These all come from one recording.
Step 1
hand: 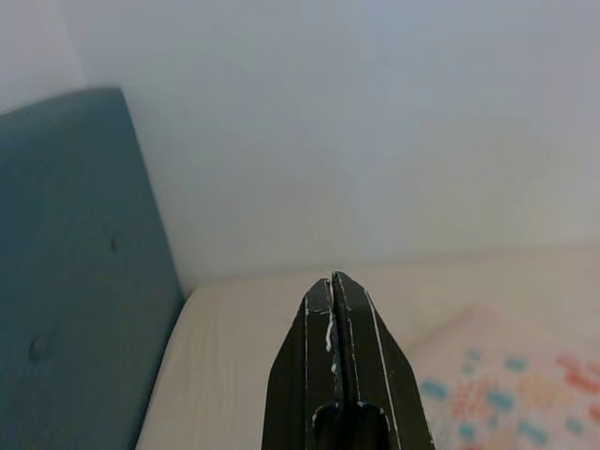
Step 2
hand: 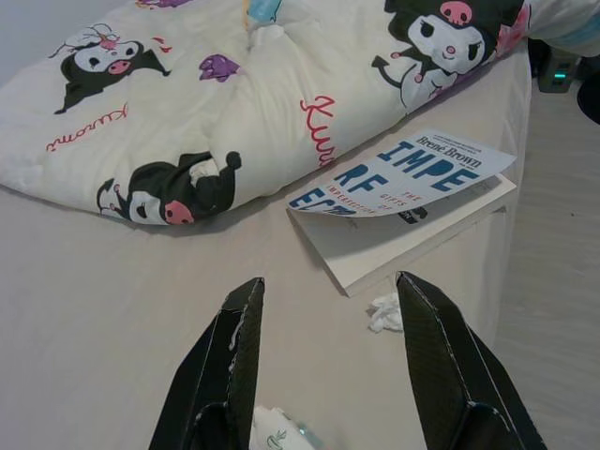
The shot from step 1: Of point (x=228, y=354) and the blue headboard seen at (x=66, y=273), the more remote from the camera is point (x=228, y=354).
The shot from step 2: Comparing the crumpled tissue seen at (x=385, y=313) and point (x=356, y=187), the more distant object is point (x=356, y=187).
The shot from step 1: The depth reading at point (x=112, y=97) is 68.1 cm.
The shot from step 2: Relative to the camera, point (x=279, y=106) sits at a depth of 42.5 cm.
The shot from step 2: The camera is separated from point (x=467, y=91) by 50.6 cm.
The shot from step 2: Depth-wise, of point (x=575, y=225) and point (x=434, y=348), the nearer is point (x=434, y=348).
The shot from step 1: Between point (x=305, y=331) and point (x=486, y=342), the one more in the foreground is point (x=305, y=331).
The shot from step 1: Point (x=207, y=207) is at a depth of 84.0 cm.
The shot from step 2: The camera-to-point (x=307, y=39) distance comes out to 49.3 cm.
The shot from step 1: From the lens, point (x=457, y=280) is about 89.3 cm away.
